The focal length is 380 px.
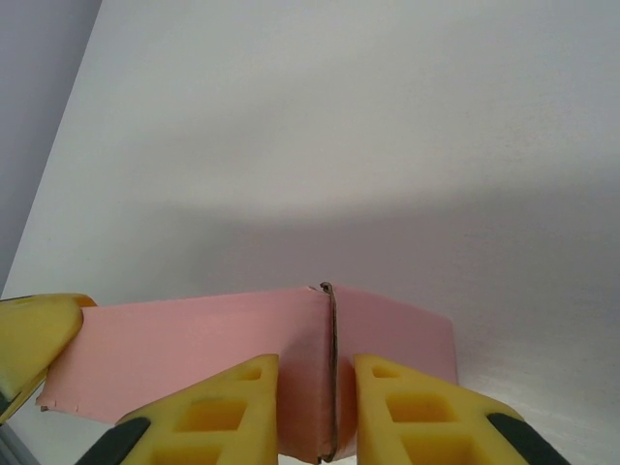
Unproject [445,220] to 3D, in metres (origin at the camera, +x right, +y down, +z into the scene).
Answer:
(0.063, -0.005, 0.180)

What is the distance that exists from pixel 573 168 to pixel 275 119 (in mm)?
185

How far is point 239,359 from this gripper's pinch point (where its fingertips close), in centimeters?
2.3

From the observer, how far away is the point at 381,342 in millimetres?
107

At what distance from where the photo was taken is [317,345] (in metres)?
0.089

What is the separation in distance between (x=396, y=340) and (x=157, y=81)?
389 millimetres

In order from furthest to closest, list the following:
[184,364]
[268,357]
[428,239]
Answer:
[428,239], [184,364], [268,357]

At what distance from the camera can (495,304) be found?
0.517 ft

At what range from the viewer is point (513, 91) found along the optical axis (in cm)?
17.7

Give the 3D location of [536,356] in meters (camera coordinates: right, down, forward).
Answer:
(0.086, 0.048, 0.144)

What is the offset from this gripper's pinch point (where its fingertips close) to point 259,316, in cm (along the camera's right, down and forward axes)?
(-1.5, -1.2, 1.0)

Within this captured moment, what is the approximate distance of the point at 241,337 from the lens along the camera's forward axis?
105 mm

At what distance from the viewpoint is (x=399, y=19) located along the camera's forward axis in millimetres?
229

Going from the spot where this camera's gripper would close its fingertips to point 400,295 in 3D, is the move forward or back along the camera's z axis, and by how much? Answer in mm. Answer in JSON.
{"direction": "forward", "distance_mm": 89}

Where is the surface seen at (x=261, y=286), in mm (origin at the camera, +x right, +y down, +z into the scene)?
(-32, 34, 236)

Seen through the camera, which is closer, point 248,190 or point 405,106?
point 405,106

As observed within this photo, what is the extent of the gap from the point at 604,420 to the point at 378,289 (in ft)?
0.321

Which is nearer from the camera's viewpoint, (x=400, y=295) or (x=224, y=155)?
(x=400, y=295)

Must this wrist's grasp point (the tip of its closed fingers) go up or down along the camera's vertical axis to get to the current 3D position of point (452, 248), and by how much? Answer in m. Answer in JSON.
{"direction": "up", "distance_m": 0.028}

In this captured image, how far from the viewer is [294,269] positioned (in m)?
0.224

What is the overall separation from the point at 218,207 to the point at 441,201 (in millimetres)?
164

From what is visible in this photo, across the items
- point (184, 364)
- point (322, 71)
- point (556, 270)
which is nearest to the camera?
point (184, 364)

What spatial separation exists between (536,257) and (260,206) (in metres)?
0.165

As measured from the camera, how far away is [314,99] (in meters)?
0.253

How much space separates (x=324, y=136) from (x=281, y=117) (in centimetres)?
4.5

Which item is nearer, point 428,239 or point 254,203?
point 428,239

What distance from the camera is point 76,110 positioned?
0.521 m
